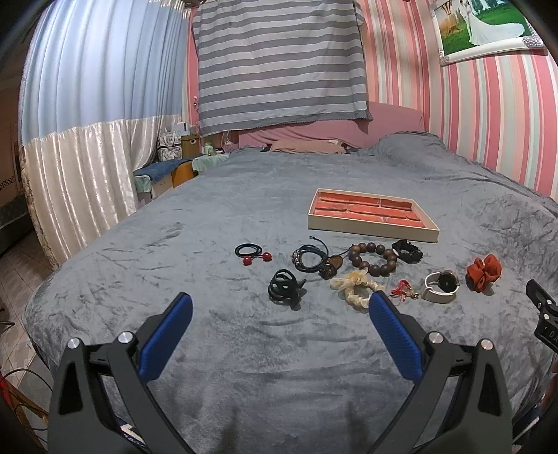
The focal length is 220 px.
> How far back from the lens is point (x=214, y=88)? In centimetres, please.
183.5 centimetres
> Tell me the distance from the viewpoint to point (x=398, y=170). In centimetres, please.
116.4 centimetres
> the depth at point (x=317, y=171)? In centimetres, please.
106.4 centimetres
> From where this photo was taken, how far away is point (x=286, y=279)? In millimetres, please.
297 millimetres
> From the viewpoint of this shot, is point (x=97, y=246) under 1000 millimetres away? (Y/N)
Y
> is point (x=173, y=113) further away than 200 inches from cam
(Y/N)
N
